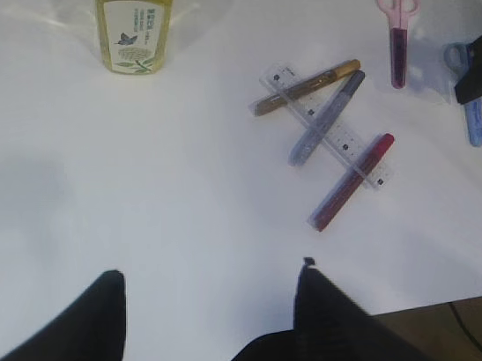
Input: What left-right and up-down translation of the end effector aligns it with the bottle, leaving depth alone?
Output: 55 mm left, then 75 mm up
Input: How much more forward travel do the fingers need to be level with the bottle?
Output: 241 mm
